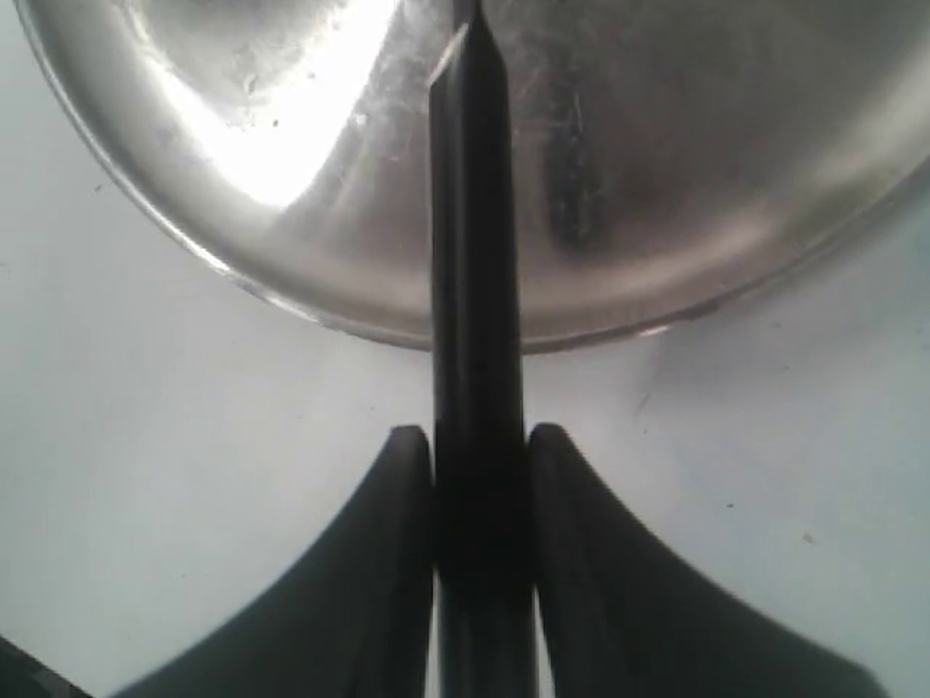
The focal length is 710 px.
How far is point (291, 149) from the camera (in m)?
0.19
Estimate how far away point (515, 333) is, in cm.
11.2
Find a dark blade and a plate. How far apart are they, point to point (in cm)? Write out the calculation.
Dark blade: at (472, 218), depth ≈ 11.2 cm
Plate: at (220, 262), depth ≈ 19.3 cm
Difference in the image plane ≈ 6.7 cm
Depth difference = 19.3 - 11.2 = 8.1 cm
Distance = sqrt(difference in the image plane^2 + depth difference^2) = sqrt(6.7^2 + 8.1^2) = 10.5 cm
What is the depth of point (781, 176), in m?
0.17
